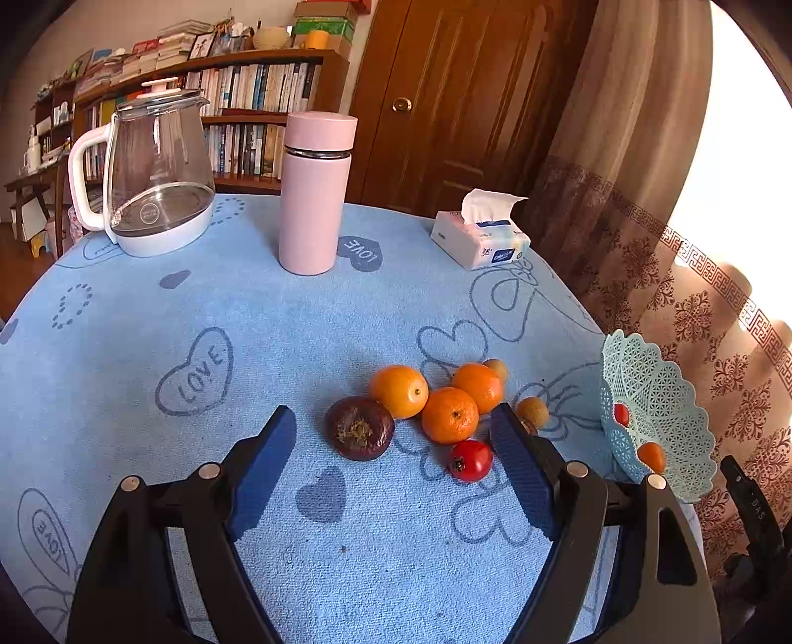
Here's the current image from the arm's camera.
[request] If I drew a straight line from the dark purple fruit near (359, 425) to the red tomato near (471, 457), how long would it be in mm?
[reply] Approximately 74 millimetres
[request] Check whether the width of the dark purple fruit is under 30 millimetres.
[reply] No
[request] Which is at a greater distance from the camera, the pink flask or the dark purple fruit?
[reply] The pink flask
